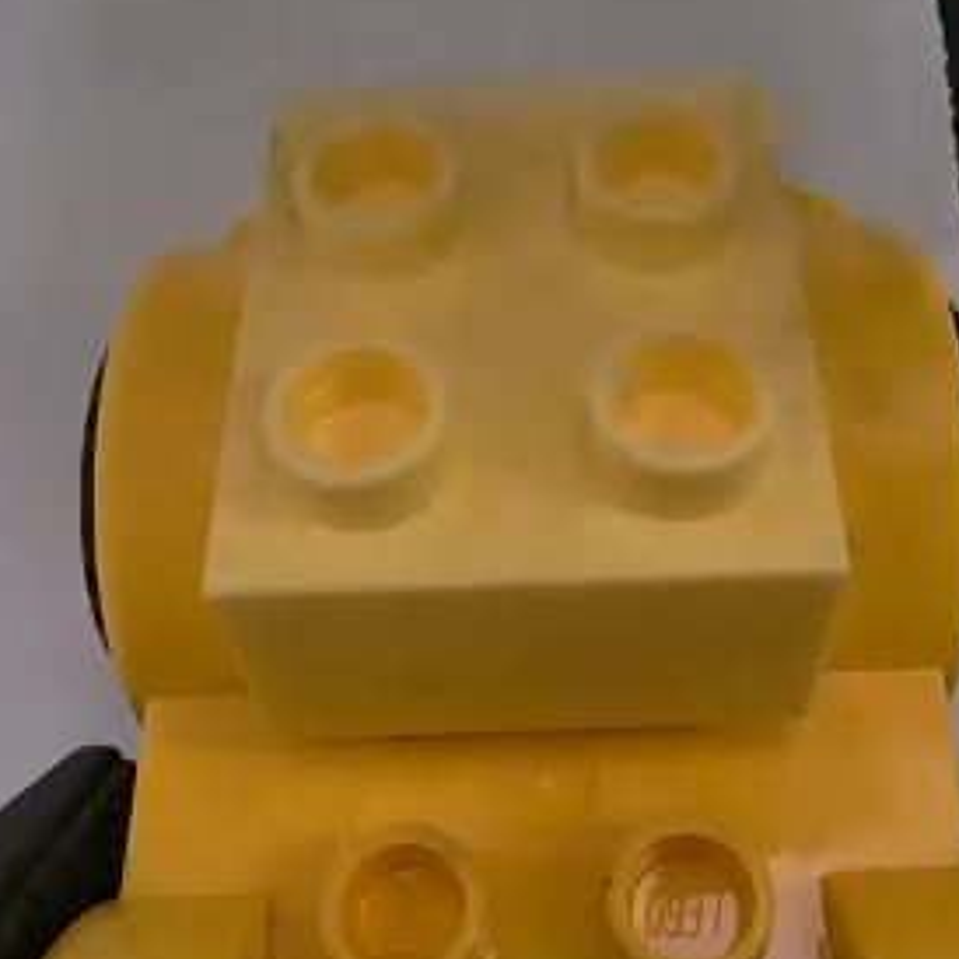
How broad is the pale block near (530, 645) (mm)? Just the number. 32
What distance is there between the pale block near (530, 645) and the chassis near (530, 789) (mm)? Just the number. 11
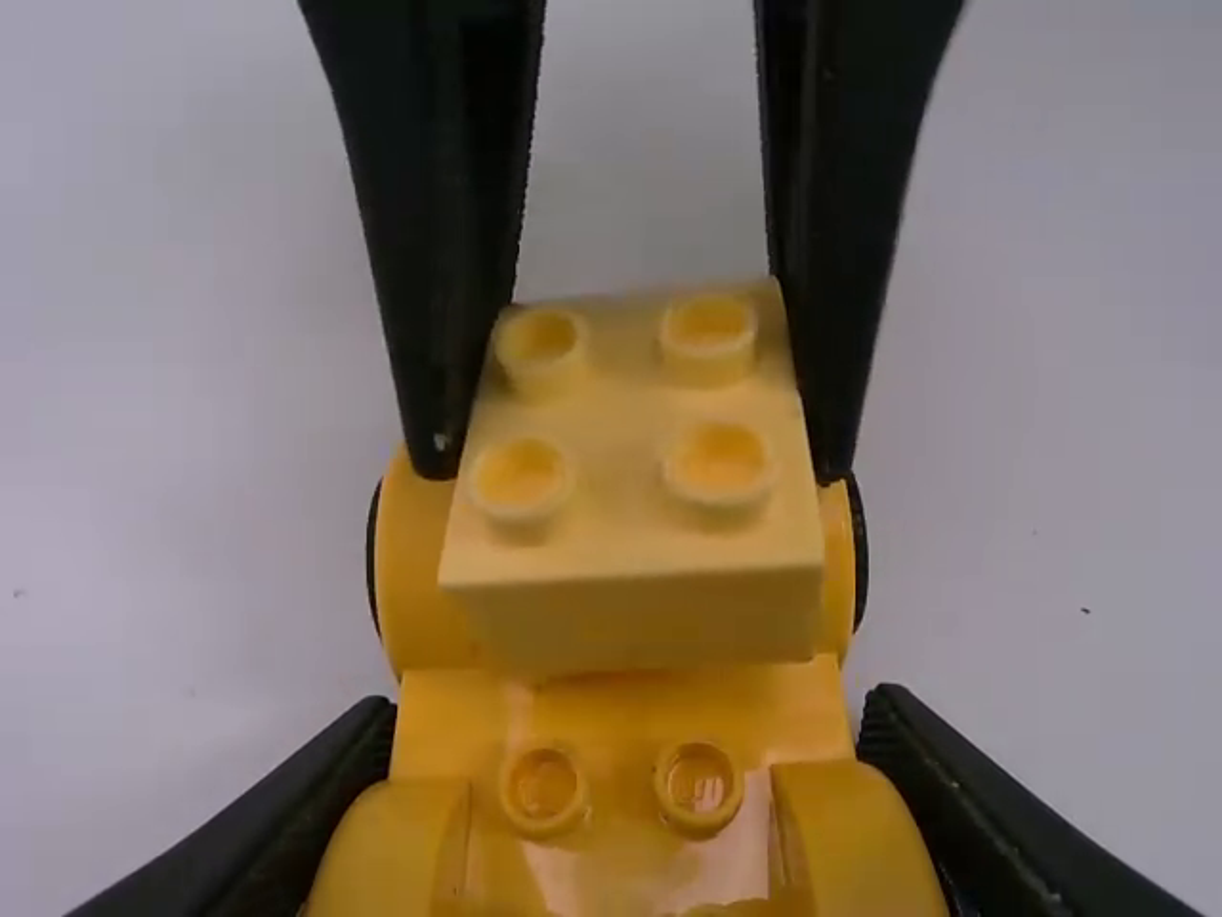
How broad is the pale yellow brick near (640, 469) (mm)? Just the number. 32
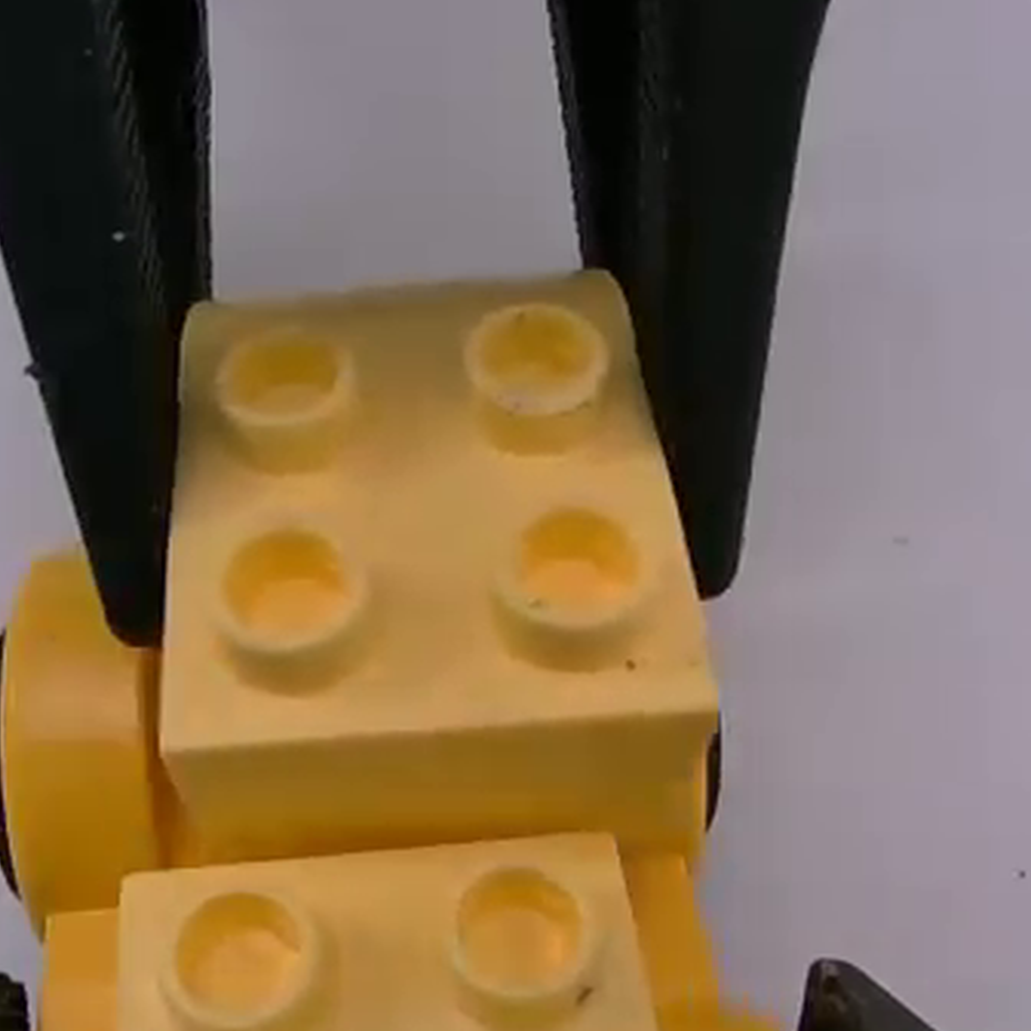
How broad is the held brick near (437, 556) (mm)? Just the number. 34
